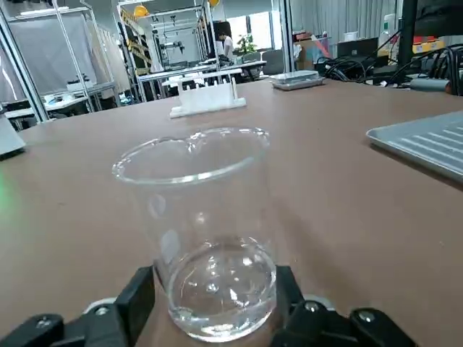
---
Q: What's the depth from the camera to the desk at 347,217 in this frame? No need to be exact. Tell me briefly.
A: It's roughly 230 millimetres from the lens.
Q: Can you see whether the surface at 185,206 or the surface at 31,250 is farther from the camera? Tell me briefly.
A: The surface at 31,250 sits farther back.
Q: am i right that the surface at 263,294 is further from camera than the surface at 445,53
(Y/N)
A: N
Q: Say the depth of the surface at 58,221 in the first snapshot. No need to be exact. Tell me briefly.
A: 312 millimetres or so.
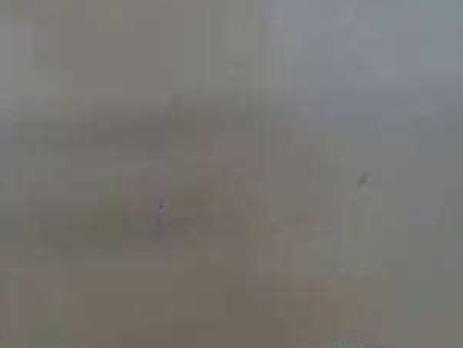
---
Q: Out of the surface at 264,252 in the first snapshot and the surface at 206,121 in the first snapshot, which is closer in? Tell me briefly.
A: I'd say the surface at 264,252 in the first snapshot.
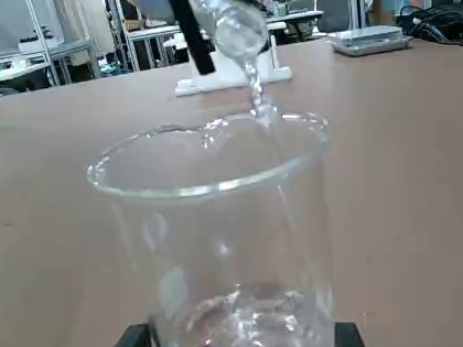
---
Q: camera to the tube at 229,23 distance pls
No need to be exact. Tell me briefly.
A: That's 237 millimetres.
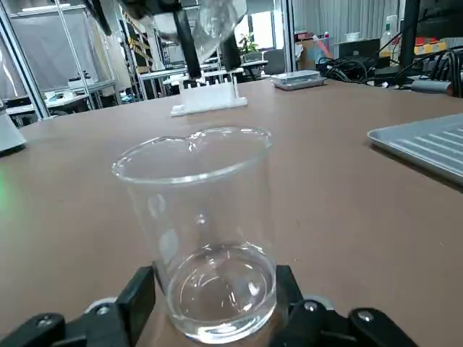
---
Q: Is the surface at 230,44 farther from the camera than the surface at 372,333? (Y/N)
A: Y
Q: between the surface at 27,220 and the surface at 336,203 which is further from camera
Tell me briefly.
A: The surface at 27,220 lies farther out.
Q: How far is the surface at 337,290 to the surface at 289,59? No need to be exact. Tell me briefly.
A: Best guess: 1335 millimetres.
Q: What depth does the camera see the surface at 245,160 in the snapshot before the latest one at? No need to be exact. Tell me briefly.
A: Depth: 151 millimetres.
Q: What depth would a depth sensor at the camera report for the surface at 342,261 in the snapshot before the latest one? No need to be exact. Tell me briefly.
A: 232 millimetres from the camera.
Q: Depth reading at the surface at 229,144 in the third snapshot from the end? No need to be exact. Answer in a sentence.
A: The surface at 229,144 in the third snapshot from the end sits about 560 millimetres away.
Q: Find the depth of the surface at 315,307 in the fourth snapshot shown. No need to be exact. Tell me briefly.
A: About 101 millimetres.
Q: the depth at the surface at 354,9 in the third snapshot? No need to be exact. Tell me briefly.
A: I'd estimate 1319 millimetres.
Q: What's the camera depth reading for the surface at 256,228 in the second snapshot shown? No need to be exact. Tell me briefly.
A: The depth is 572 millimetres.
